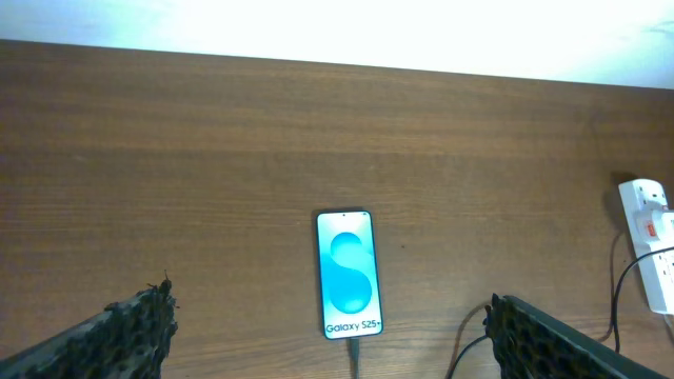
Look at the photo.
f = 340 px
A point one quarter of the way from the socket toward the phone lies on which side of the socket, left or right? left
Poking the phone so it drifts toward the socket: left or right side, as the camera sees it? left
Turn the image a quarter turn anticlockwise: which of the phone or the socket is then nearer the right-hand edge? the phone
